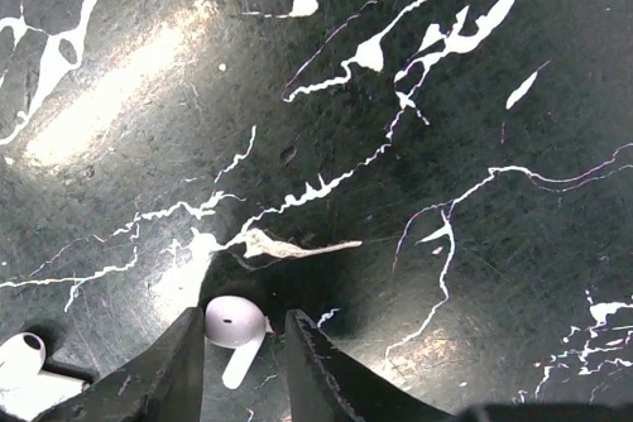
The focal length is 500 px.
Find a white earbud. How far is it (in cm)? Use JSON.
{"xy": [234, 319], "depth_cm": 14.5}
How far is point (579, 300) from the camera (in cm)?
13.9
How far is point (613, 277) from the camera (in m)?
0.136
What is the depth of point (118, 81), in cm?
13.8
